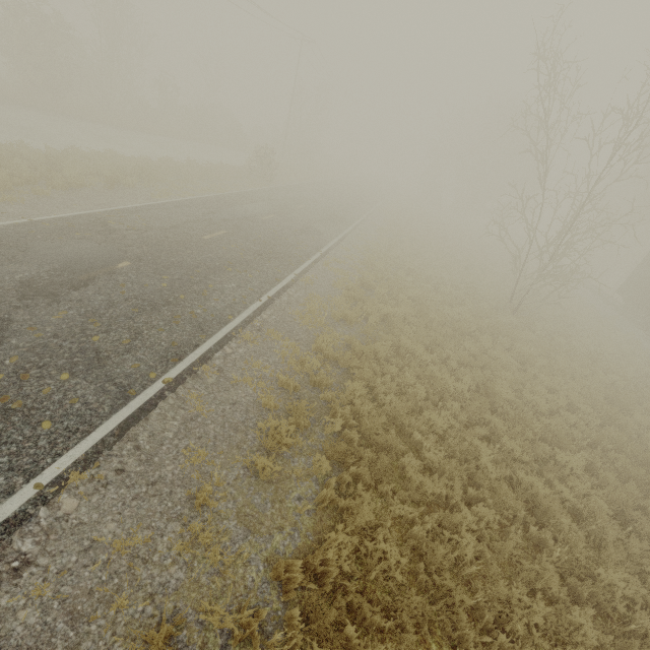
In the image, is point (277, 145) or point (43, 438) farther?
point (277, 145)

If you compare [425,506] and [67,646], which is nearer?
[67,646]

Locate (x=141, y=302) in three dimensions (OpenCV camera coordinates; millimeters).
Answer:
(-4468, -557, 7922)

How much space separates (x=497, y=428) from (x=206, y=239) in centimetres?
1133

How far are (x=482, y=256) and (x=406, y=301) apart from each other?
18.1m

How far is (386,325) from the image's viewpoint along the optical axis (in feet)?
38.4

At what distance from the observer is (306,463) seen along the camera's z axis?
5.92 m

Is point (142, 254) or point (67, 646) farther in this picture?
point (142, 254)

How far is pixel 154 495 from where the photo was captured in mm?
4703

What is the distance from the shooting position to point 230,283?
10109 millimetres

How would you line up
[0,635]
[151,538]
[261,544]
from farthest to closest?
[261,544]
[151,538]
[0,635]

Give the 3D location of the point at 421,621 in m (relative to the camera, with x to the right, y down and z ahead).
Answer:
(1.36, 4.15, 4.55)

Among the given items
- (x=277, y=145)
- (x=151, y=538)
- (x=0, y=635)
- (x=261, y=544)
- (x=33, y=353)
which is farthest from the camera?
(x=277, y=145)

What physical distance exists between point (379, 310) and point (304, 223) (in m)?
9.04

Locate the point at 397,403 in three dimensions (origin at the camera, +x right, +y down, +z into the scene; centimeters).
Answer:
(176, 190, 786)

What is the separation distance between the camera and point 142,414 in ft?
18.5

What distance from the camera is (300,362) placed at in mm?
8117

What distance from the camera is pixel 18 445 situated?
14.8 ft

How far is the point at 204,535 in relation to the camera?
4.47m

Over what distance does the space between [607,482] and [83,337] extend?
1218 centimetres

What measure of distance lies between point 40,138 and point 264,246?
16658 millimetres
